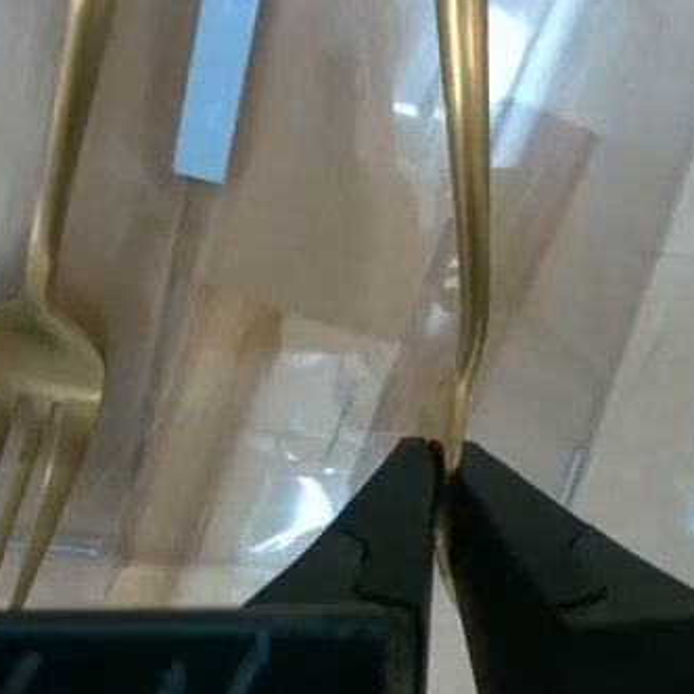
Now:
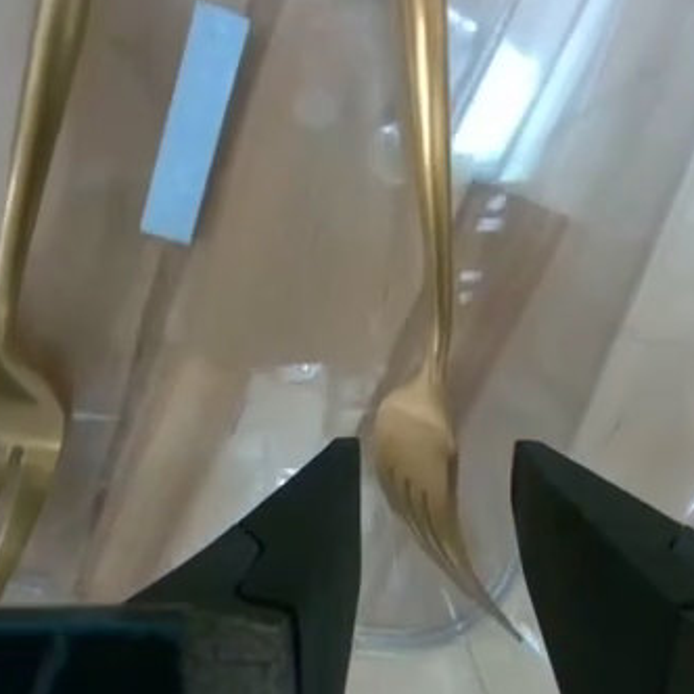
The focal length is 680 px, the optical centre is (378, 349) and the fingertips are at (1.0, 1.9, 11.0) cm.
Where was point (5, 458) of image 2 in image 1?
[45, 415]
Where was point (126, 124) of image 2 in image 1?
[150, 60]
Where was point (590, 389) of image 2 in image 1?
[633, 314]
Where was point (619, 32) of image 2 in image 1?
out of view
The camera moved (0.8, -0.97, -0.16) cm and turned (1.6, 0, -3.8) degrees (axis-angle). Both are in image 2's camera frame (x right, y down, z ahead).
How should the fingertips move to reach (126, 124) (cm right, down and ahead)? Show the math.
In image 1: (150, 60)
Lens distortion: small
Corrected for the turn = (150, 60) rotated by (-1.6, 0, 3.8) degrees = (171, 68)
Disparity in y = 68 - 124 = -56 px
Pixels from centre = 68 - 349 = -281 px
Depth = (focal length * move down - pixels from centre * move ahead) / disparity = (680 * (-0.97) - (-281) * (-0.16)) / (-56) = (-659.6 - 44.96) / (-56) = -704.56 / (-56) = 12.6 cm
Right of the camera = (x - centre x) * depth / focal length = (126 - 378) * 12.6 / 680 = -4.7 cm
Down from the camera = (y - centre y) * depth / focal length = (124 - 349) * 12.6 / 680 = -4.2 cm
Offset = (right, down, depth) - fingertips = (-4.7, -4.2, 12.6) - (1.0, 1.9, 11.0) = (-5.7, -6.1, 1.6) cm
Between the fingers? no
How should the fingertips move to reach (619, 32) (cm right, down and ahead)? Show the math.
In image 1: out of view, so can't triangulate
Depth by eye ≈ 12.6 cm
Right of the camera = (x - centre x) * depth / focal length = (619 - 378) * 12.6 / 680 = 4.5 cm
Down from the camera = (y - centre y) * depth / focal length = (32 - 349) * 12.6 / 680 = -5.9 cm
Offset = (right, down, depth) - fingertips = (4.5, -5.9, 12.6) - (1.0, 1.9, 11.0) = (3.5, -7.8, 1.6) cm
Between the fingers? no
